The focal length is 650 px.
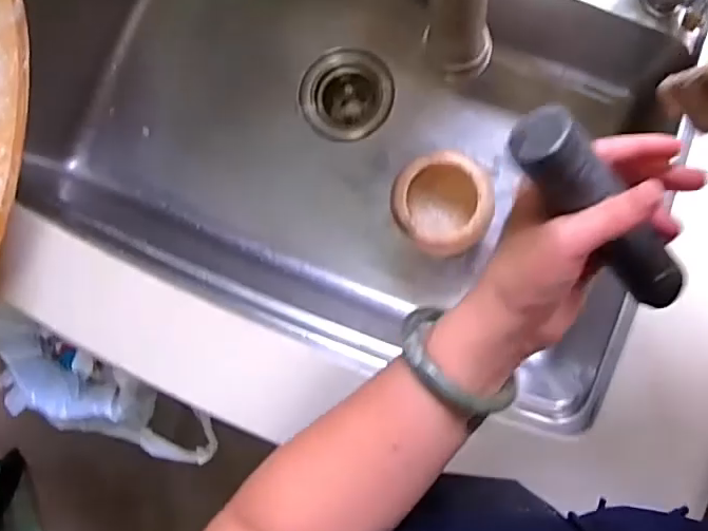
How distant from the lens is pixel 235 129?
775 millimetres

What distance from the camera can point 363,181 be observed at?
754mm

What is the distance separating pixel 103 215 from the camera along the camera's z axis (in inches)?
29.59

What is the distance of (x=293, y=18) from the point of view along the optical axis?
2.488ft

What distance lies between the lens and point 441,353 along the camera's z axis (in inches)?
12.80

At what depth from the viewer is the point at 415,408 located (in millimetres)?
326

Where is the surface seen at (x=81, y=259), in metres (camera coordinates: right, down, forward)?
(-0.255, 0.000, 0.569)

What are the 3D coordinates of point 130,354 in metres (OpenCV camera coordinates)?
(-0.205, 0.083, 0.565)

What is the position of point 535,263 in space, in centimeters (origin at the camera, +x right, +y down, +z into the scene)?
(8.5, -0.1, 29.7)

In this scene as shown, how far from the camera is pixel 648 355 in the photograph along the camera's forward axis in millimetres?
490

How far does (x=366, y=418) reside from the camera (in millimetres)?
332

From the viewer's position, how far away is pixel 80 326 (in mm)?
578
